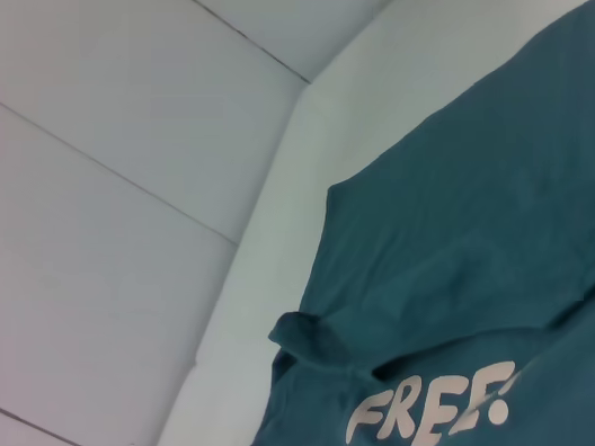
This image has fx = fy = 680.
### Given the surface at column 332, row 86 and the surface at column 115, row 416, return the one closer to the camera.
the surface at column 115, row 416

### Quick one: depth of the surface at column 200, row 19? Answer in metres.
1.245 m

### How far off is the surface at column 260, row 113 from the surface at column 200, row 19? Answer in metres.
0.200 m

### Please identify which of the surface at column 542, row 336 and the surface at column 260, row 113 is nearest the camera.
the surface at column 542, row 336

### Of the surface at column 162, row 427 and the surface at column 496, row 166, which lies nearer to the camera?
the surface at column 496, row 166

